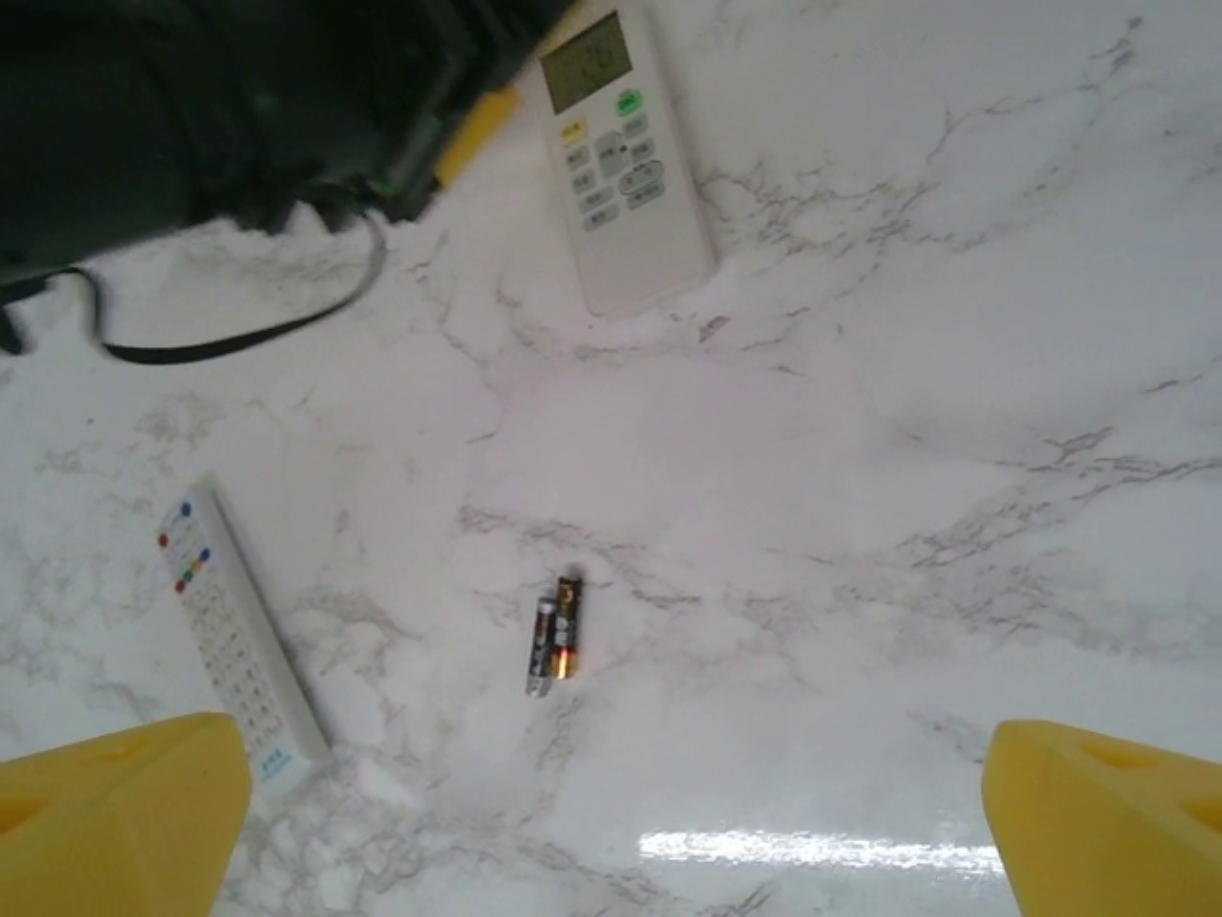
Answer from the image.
(1) If the wrist camera rolled 180 degrees about its lens axis, on which side of the slim remote at pixel (x=230, y=640) would the batteries at pixel (x=556, y=631) appear, right or left?
1) right
2) left
Solution: 2
(2) Facing the camera, which way do I nudge the slim remote at pixel (x=230, y=640) so it gets nearer the batteries at pixel (x=556, y=631), my left or right?
1) right
2) left
Solution: 2
